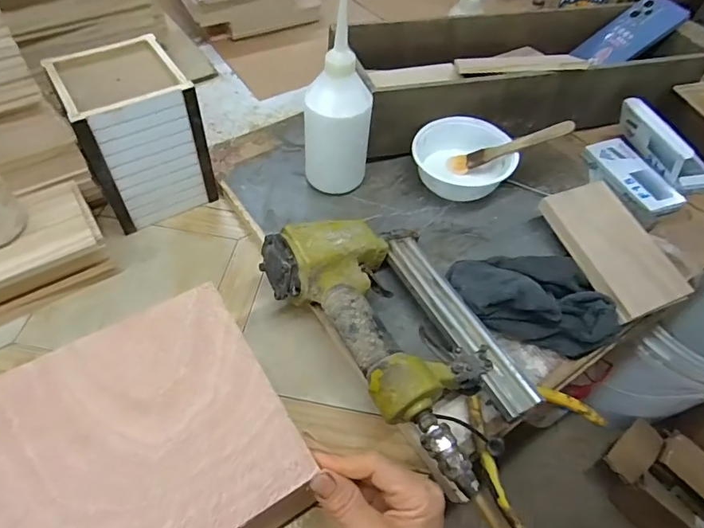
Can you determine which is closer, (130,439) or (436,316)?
(130,439)

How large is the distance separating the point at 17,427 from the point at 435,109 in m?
0.499

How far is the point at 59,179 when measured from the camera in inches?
17.82

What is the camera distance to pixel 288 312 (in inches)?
17.63

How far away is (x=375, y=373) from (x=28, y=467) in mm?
232

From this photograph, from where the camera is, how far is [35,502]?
0.846 ft

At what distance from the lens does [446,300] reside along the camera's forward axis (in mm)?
440

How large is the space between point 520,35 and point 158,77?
20.60 inches

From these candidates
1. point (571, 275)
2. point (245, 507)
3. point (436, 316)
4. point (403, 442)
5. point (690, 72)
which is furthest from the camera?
point (690, 72)

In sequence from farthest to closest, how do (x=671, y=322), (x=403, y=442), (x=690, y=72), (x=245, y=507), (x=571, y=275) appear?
1. (x=671, y=322)
2. (x=690, y=72)
3. (x=571, y=275)
4. (x=403, y=442)
5. (x=245, y=507)

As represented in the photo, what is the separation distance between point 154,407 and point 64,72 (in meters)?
0.338

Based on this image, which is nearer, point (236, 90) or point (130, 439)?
point (130, 439)

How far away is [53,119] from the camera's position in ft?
1.375

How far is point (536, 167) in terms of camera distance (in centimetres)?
59.6

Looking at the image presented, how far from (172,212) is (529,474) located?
1007 millimetres

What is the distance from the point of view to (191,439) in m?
0.286

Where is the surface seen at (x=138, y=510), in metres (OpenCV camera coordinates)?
(-0.123, 0.142, 0.261)

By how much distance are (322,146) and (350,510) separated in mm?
363

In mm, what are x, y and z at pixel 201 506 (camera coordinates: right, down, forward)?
(-87, 141, 265)

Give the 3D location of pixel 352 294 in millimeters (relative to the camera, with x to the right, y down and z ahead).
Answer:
(0, 26, 399)

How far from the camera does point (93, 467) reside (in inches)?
10.67

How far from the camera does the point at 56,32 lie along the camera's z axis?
50.4 centimetres

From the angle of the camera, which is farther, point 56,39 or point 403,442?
point 56,39
